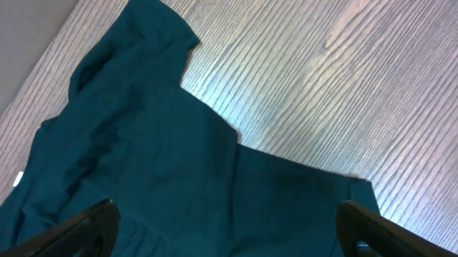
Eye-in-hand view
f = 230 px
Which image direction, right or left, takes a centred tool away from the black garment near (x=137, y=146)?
right
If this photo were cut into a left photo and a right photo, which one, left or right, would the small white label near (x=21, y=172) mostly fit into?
left
